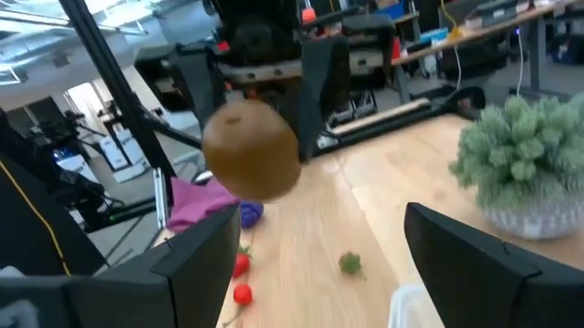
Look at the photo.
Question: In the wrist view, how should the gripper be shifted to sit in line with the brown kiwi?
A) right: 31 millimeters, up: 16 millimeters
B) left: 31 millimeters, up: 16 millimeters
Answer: B) left: 31 millimeters, up: 16 millimeters

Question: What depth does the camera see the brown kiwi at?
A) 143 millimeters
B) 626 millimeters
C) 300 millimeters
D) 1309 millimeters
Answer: A) 143 millimeters

